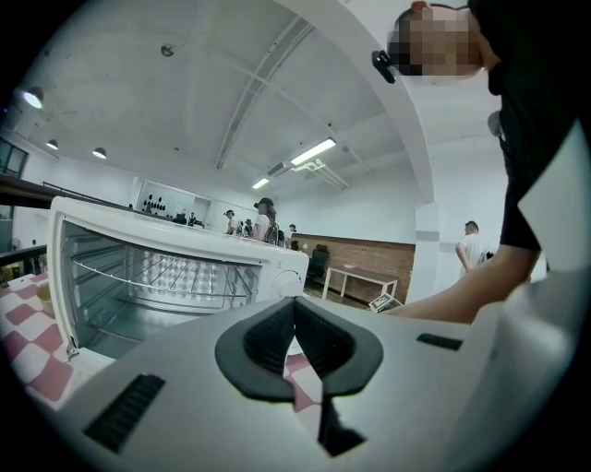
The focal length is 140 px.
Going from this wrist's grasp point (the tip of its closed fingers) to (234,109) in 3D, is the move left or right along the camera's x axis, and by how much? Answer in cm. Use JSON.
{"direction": "left", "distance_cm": 127.4}

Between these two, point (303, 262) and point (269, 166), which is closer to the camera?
point (303, 262)

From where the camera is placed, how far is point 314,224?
14.136 ft

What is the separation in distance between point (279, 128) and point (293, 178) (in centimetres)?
195.6

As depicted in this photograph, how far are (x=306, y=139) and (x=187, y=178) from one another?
475.2 centimetres

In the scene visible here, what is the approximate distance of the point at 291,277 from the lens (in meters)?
0.223

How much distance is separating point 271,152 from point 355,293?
434.8cm

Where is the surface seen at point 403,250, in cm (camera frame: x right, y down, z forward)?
(214.0, 34.9, 229.6)

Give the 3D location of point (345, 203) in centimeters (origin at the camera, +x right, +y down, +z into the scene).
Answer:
(140.0, -77.7, 352.9)

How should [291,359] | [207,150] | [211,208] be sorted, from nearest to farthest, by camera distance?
[291,359], [207,150], [211,208]

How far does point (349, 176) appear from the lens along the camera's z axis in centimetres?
353.9

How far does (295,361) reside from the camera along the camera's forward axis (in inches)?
11.02

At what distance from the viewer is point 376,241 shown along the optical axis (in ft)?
9.115

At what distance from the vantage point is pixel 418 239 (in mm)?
1958

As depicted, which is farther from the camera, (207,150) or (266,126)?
(207,150)

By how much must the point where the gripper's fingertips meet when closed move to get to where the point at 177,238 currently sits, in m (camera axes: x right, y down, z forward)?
(-0.157, -0.046, 0.041)

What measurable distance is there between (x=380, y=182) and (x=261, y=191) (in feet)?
15.334

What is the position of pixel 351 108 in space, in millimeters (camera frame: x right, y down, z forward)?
(997, -2130, 1810)

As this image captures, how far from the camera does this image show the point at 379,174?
285.7cm

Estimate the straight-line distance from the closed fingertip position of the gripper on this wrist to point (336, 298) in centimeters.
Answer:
328.4

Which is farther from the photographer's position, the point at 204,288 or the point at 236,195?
the point at 236,195

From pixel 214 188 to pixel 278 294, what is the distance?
6157mm

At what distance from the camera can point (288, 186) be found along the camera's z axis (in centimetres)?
545.4

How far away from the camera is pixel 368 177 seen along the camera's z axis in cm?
308.5

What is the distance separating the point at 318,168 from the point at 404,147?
6.058 feet

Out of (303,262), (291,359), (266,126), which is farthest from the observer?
(266,126)

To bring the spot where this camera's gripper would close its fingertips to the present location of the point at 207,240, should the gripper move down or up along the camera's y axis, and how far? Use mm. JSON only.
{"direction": "up", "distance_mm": 43}
